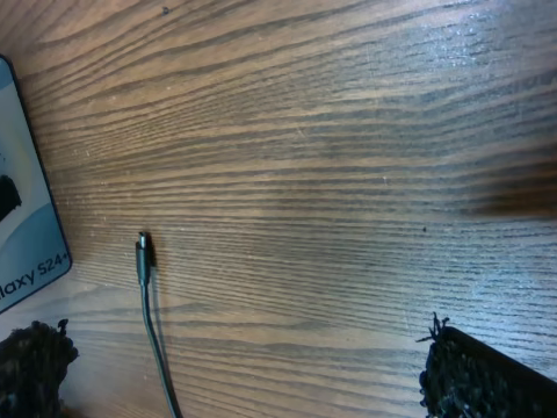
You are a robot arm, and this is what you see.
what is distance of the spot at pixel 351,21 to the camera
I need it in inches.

Approx. 4.8 in

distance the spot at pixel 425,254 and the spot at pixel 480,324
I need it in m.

Approx. 0.031 m

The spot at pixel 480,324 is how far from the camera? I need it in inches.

Approx. 5.4 in

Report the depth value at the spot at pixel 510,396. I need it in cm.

Approx. 7.1 cm

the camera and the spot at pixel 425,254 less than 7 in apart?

Yes

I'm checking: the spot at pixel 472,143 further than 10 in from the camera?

No

